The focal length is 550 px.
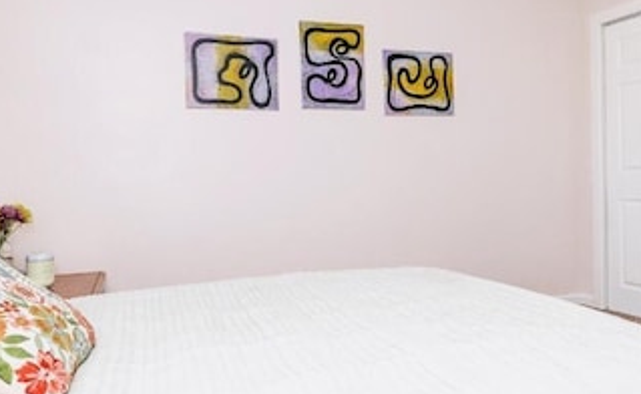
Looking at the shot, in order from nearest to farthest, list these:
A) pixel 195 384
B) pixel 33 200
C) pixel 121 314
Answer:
pixel 195 384
pixel 121 314
pixel 33 200

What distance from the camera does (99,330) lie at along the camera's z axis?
1.43 m

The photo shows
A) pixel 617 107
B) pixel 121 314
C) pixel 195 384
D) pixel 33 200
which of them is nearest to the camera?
pixel 195 384

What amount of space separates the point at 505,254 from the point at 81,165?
2.74 metres

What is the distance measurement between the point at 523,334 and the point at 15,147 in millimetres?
2641

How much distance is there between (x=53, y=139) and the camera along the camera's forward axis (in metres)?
2.92

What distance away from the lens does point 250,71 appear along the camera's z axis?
3189mm

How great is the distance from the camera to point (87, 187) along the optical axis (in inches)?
117

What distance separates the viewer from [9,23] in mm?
2863

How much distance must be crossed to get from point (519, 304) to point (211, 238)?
2.06 m

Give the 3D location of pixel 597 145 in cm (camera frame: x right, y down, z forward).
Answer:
(201, -37, 385)

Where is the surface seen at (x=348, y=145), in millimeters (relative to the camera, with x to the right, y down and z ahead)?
(187, -316, 3405)

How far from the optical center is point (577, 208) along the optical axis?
3999mm

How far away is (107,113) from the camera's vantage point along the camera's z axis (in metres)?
3.00

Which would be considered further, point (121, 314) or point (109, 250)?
point (109, 250)

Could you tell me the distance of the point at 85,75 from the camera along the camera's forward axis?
2969 millimetres

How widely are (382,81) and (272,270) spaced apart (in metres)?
1.36

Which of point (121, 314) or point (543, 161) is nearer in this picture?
point (121, 314)

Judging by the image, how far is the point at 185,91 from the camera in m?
3.11

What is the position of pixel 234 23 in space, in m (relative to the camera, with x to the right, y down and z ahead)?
(-0.48, -0.98, 3.17)

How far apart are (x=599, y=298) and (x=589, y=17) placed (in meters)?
2.06

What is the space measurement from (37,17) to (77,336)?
2281 mm

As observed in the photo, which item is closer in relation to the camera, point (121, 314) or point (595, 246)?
point (121, 314)
